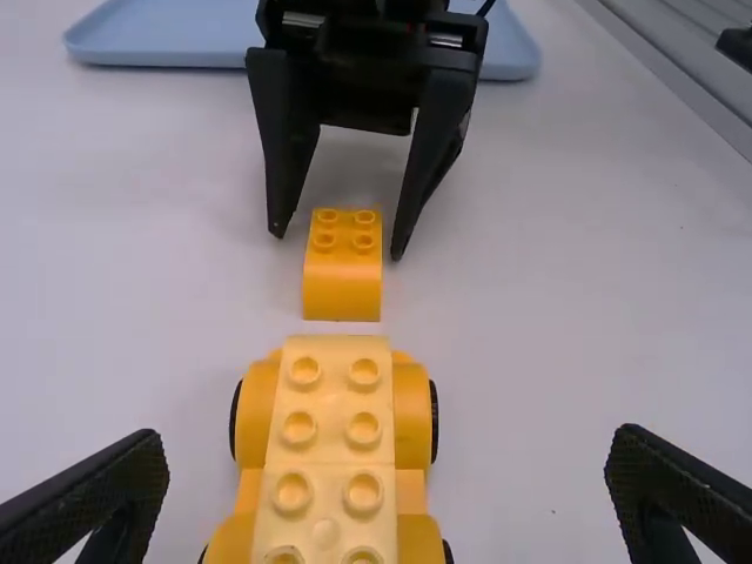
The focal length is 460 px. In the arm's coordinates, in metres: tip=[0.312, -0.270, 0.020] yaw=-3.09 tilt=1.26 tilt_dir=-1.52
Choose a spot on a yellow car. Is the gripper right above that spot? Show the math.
Yellow car: pixel (328, 400)
Spot straight below the gripper: (388, 490)
Error right in the picture ≈ -0.016 m
Error up in the picture ≈ 0.023 m
Picture right, in the arm's axes = (cos(yaw), sin(yaw)) = (cos(-3.09), sin(-3.09)) = (-0.999, -0.052)
Picture up, in the arm's axes = (-sin(yaw), cos(yaw)) = (0.052, -0.999)
Move = error right × picture right + error up × picture up = -0.016 × (-0.999, -0.052) + 0.023 × (0.052, -0.999) = (0.017, -0.022) m
Target = tip + move = (0.312, -0.270) + (0.017, -0.022) = (0.329, -0.292) m
Distance to move = √(0.017² + (-0.022)²) = 0.028 m
Lined up (within 0.02 m)? 0.028 ≥ 0.02, so no
